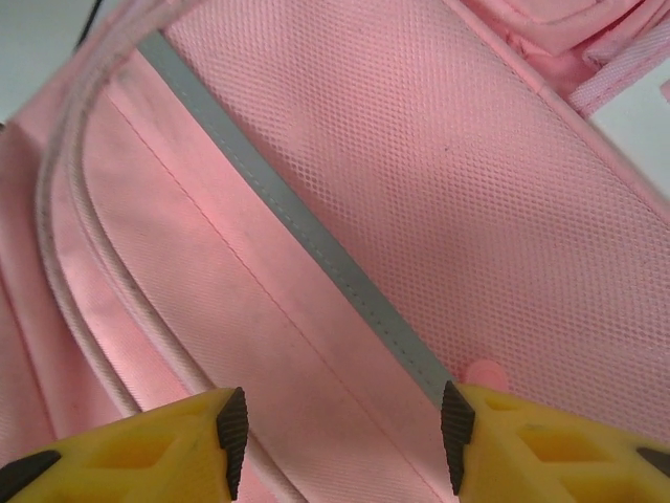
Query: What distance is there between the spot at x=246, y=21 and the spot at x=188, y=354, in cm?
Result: 11.2 cm.
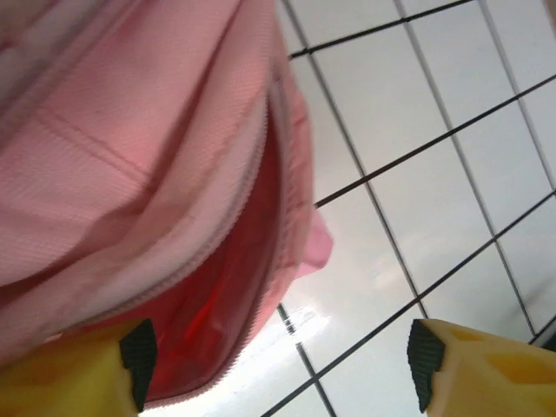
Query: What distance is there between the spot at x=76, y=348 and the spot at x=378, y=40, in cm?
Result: 27.9 cm.
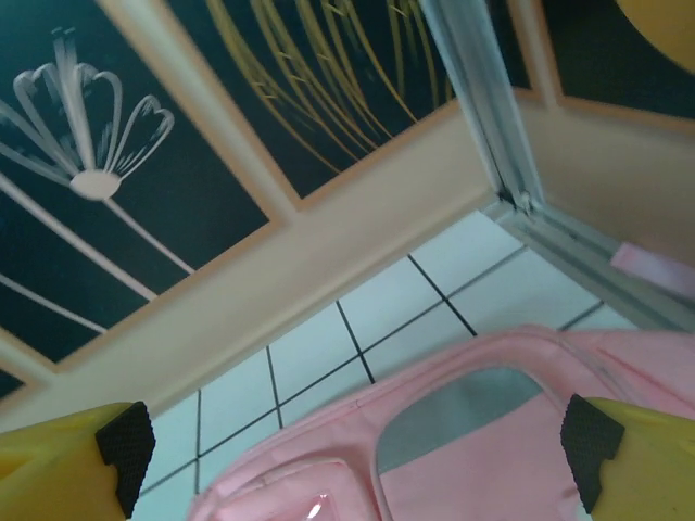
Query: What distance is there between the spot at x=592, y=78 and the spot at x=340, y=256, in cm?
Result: 31.1 cm.
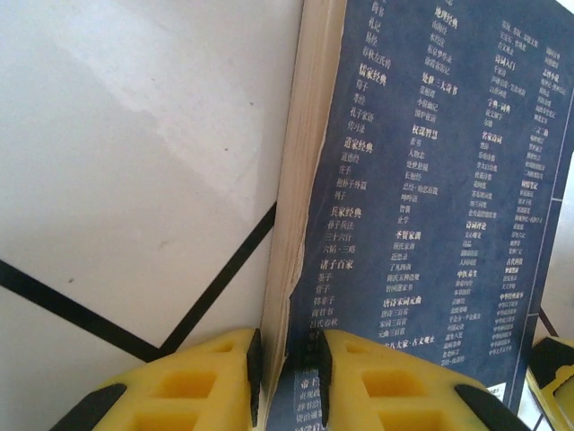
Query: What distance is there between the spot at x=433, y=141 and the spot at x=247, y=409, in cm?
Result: 8.5 cm.
